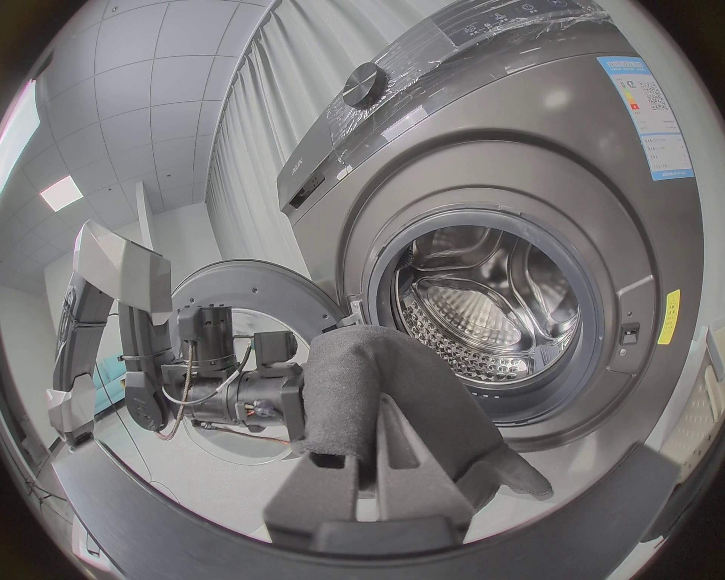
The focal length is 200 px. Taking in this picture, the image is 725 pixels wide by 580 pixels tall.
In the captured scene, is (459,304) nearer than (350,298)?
No

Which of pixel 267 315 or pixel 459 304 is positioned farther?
pixel 459 304

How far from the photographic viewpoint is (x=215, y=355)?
6.78 inches

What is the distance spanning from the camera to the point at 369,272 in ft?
1.00

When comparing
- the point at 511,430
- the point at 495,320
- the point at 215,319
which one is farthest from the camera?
the point at 495,320

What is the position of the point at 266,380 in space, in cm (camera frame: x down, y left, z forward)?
(8.8, 9.3, 16.5)

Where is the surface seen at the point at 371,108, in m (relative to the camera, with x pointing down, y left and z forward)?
(-0.206, -0.009, 0.175)

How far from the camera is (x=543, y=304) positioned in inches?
14.34

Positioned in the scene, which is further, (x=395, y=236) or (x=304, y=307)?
(x=304, y=307)

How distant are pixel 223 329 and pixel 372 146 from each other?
0.27 meters

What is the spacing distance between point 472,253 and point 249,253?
7.946 ft

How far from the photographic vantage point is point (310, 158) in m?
0.28

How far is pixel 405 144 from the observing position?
7.06 inches

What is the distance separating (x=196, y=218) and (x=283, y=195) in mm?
4656

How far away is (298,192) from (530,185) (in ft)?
1.13

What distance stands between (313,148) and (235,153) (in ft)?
7.50

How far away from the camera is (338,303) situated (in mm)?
383

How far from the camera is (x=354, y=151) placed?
0.22 m

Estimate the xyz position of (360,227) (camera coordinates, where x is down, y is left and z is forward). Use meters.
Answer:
(-0.091, 0.005, 0.285)

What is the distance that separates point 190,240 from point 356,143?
4671mm

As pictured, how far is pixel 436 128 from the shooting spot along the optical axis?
0.500 feet

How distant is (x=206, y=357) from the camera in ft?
0.55

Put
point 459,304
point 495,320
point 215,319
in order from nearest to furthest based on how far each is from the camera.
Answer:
point 215,319
point 495,320
point 459,304
